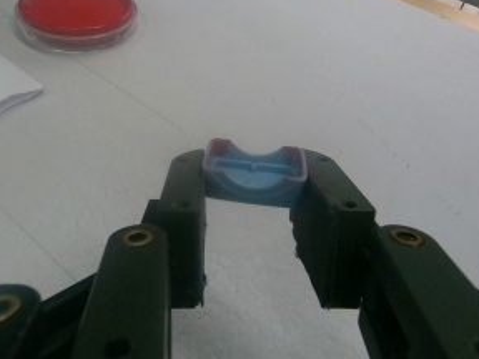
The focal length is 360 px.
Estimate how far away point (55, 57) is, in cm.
22.9
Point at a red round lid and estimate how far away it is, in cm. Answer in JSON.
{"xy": [72, 5], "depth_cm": 24.7}
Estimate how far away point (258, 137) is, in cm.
20.6
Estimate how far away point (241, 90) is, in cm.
23.2
